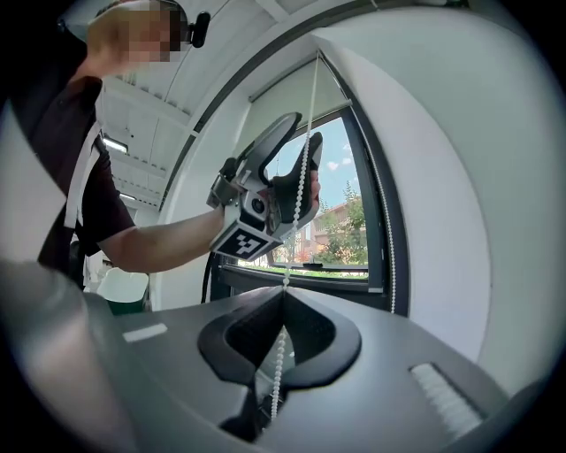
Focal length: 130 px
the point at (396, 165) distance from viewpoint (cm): 23.3
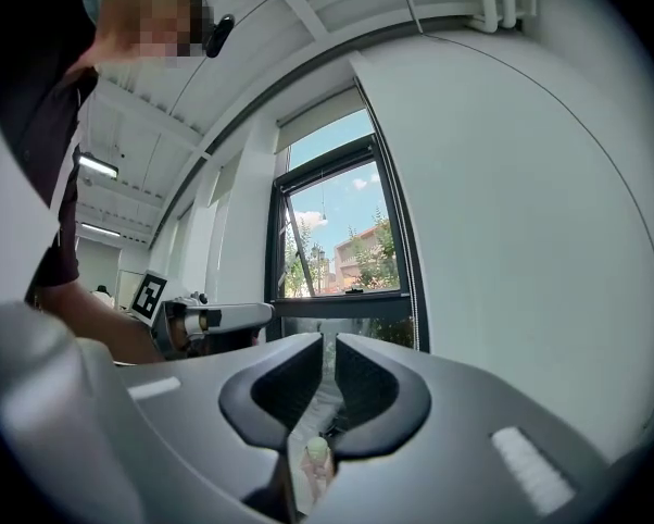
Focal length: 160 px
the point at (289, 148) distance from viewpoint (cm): 107.9
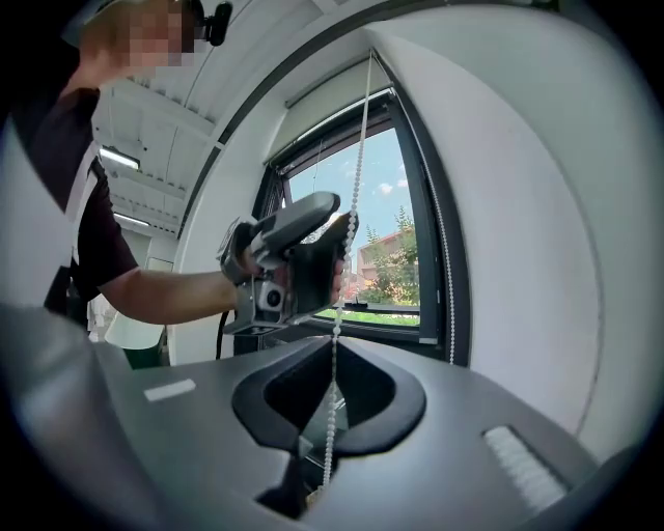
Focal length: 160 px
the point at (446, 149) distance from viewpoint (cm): 23.8
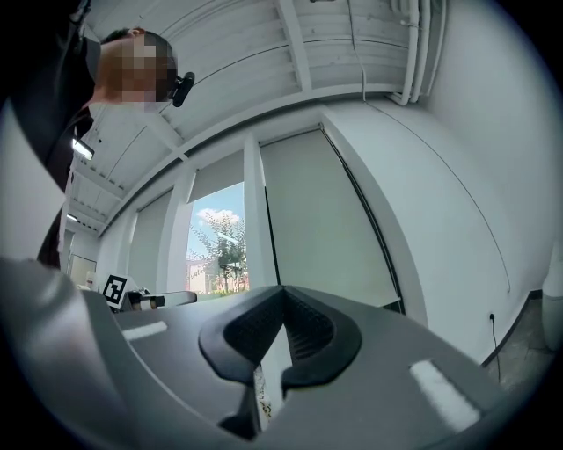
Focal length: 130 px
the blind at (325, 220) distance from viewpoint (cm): 88.6
